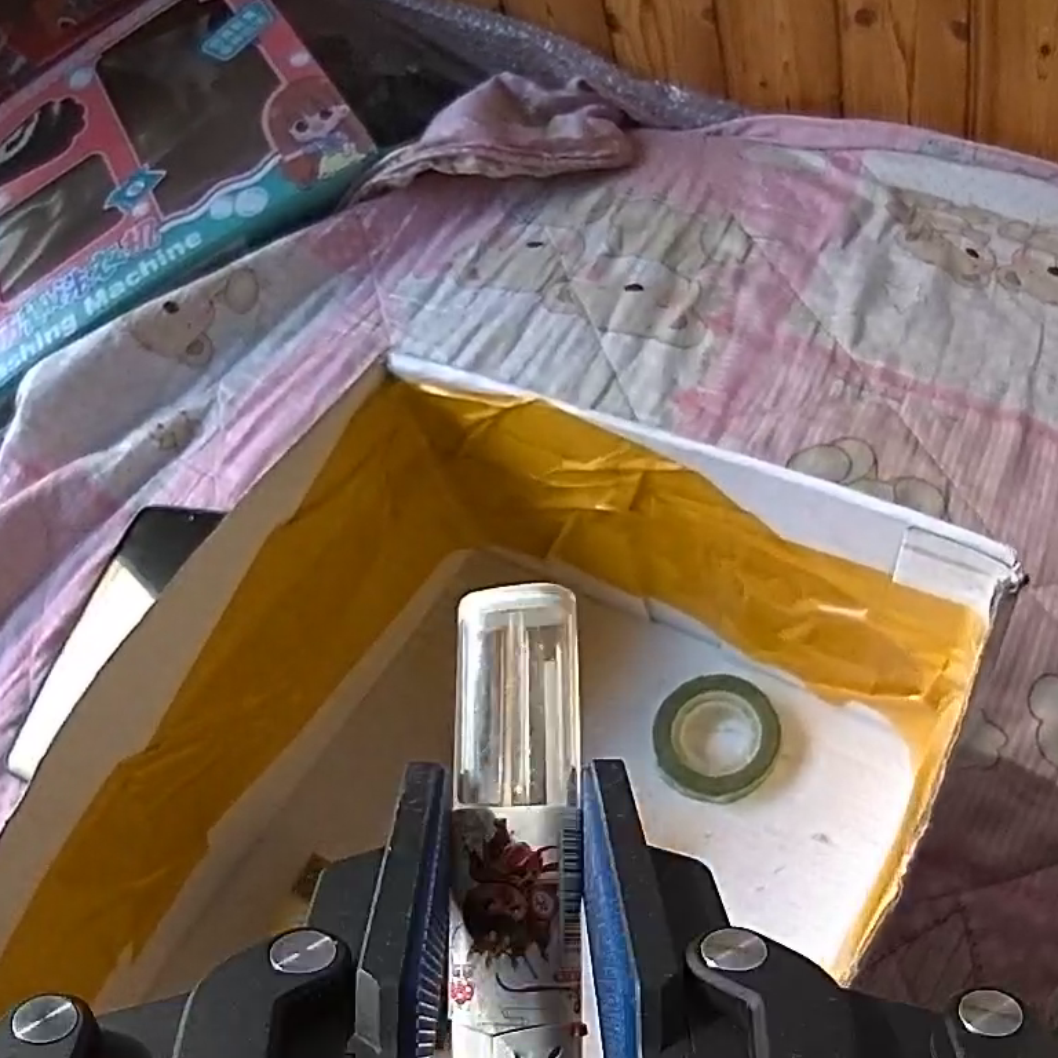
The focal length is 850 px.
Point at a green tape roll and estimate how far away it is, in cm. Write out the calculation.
Location: (703, 710)
Edges: (653, 737), (780, 737)
Span in pixels = 780 − 653 = 127 px
Real span ≈ 4.7 cm
Distance from the camera = focal length × real span ÷ span in pixels = 850 × 4.7 ÷ 127 = 31.5 cm
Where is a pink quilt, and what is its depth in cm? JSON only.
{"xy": [794, 262], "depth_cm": 45.9}
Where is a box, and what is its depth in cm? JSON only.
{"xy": [189, 131], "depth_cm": 55.3}
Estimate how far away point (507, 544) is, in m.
0.37
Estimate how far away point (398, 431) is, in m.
0.32
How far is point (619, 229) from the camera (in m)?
0.52
